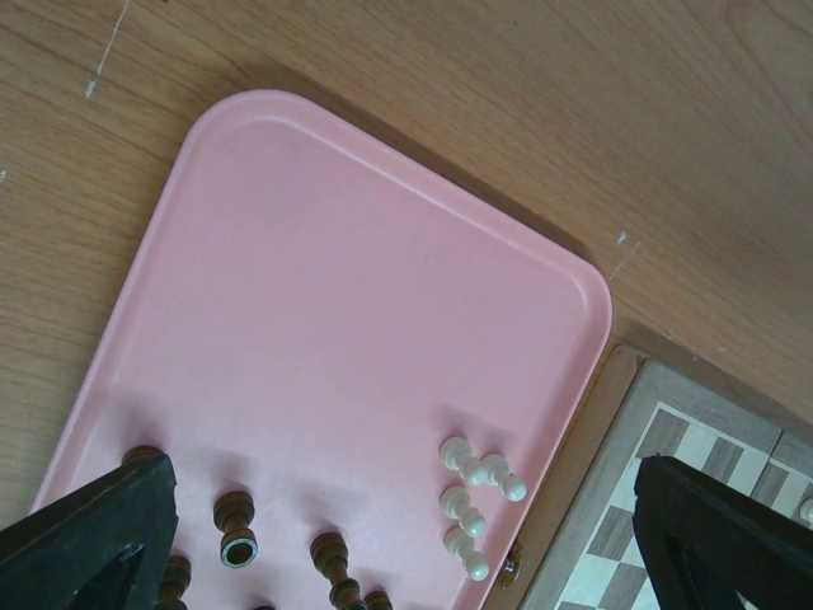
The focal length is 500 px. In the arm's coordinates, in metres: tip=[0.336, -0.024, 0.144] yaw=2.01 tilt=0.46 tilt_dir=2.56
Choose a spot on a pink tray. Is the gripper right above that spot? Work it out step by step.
Pink tray: pixel (328, 311)
Spot straight below the gripper: (287, 333)
Offset right in the picture ≈ 0.017 m
Offset up in the picture ≈ 0.008 m
Picture right, in the arm's axes = (cos(yaw), sin(yaw)) = (cos(2.01), sin(2.01)) = (-0.425, 0.905)
Picture up, in the arm's axes = (-sin(yaw), cos(yaw)) = (-0.905, -0.425)
Move = offset right × picture right + offset up × picture up = 0.017 × (-0.425, 0.905) + 0.008 × (-0.905, -0.425) = (-0.014, 0.012) m
Target = tip + move = (0.336, -0.024) + (-0.014, 0.012) = (0.322, -0.012) m
Distance to move = √((-0.014)² + 0.012²) = 0.018 m
Lined up (within 0.02 m)? 0.018 < 0.02, so yes
